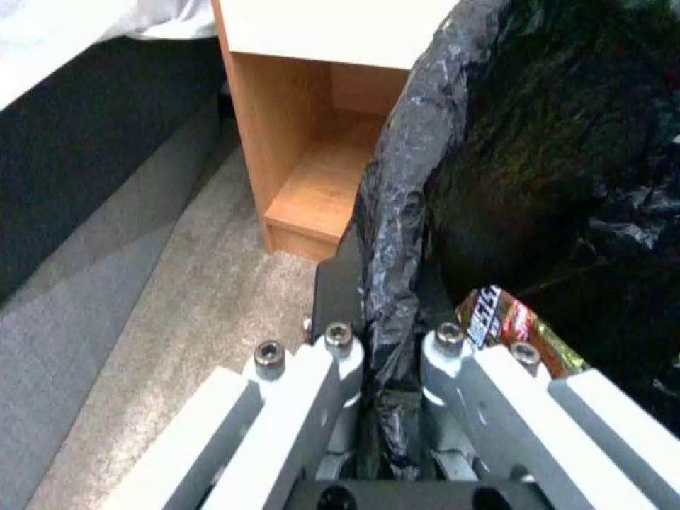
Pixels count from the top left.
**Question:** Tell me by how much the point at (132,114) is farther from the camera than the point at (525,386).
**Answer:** 0.377 meters

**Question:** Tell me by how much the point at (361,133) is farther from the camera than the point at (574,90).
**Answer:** 0.548 meters

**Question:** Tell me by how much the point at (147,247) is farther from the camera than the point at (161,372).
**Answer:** 0.095 meters

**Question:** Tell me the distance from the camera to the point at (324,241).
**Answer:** 0.574 meters

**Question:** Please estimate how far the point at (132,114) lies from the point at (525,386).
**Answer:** 0.510 meters

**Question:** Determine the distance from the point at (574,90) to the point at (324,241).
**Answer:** 0.439 meters

